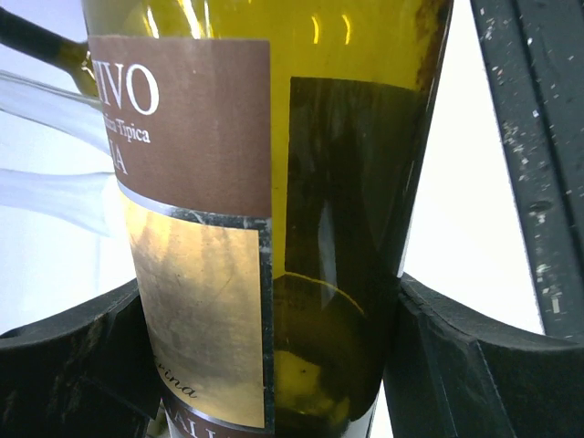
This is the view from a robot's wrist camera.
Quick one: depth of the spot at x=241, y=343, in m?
approx. 0.072 metres
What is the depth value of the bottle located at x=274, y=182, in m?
approx. 0.058 metres
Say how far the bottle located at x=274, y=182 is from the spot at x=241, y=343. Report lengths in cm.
approx. 3.5 centimetres
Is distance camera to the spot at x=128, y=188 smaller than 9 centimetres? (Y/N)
Y
